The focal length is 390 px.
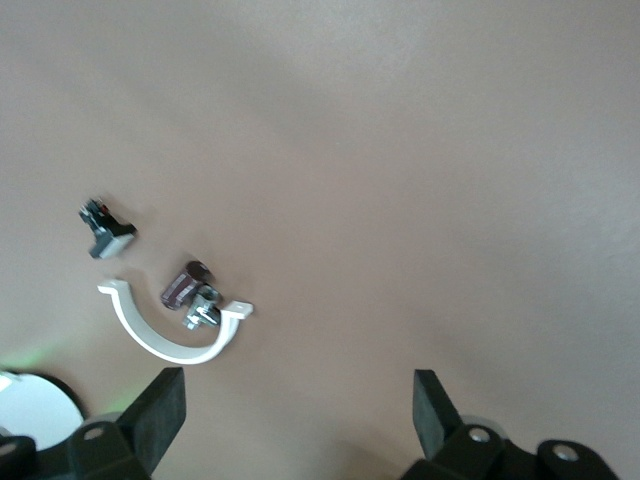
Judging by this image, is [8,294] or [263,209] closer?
[263,209]

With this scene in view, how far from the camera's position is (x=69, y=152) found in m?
0.445

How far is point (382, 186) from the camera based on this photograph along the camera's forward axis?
1.189ft

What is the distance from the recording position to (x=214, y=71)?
1.209 feet

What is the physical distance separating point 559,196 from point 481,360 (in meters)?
0.178

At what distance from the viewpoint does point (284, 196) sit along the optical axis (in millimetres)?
392

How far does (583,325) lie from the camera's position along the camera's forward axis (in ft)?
1.166

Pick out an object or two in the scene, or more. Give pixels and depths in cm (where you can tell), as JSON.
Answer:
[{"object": "ring", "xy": [169, 345]}, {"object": "black clip", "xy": [105, 228], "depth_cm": 44.1}]

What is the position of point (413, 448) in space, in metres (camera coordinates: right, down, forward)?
(0.107, 0.241, 0.455)

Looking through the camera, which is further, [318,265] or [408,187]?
[318,265]

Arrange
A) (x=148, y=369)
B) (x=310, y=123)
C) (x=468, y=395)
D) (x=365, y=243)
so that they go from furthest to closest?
(x=148, y=369) > (x=468, y=395) > (x=365, y=243) > (x=310, y=123)

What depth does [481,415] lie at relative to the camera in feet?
1.365

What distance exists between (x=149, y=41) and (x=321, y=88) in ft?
0.590

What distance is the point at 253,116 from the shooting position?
0.373 m

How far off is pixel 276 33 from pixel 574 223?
1.009 feet

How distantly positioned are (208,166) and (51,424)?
0.470 m

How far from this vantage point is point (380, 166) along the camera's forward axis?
35.7 cm

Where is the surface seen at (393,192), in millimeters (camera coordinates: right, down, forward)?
(65, -48, 361)
